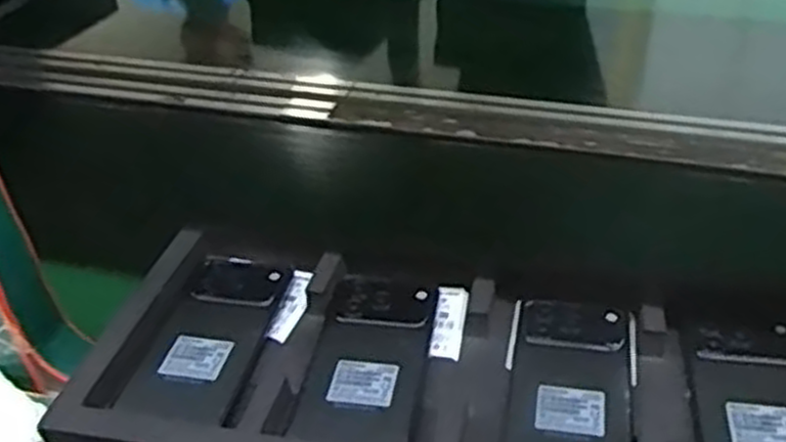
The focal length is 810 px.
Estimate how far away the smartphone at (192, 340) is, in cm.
55.7
